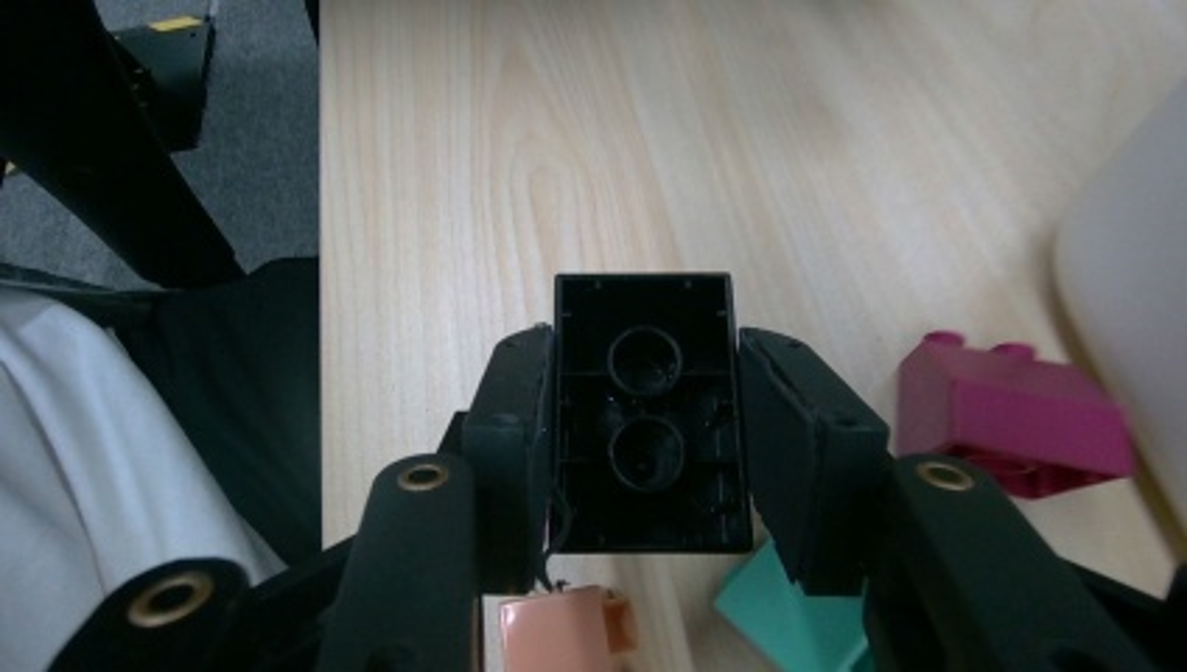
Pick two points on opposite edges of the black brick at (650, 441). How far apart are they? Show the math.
True size ≈ 4.9 cm
Endpoints: (650, 275), (650, 553)
Size in the image = 553 - 275 = 278 px
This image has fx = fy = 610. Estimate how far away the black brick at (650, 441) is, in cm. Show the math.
Distance from the camera = focal length · true size / size in the image = 610 · 4.9 / 278 = 10.8 cm
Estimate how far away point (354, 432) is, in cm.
16.1
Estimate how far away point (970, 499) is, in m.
0.06
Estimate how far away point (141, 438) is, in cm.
20.3
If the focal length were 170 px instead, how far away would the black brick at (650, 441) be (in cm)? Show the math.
Distance from the camera = focal length · true size / size in the image = 170 · 4.9 / 278 = 3.0 cm
